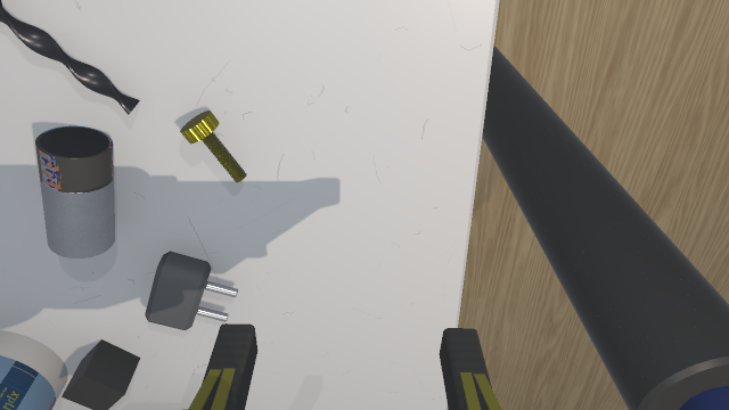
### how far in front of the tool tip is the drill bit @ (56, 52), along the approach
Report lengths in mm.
86mm

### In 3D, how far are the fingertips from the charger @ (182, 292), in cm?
12.7cm

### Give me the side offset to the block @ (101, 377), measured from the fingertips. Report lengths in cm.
13.5cm to the left

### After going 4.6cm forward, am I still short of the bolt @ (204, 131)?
Yep

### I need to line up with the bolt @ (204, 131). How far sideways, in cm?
5.7cm to the left

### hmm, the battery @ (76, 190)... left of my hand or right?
Left

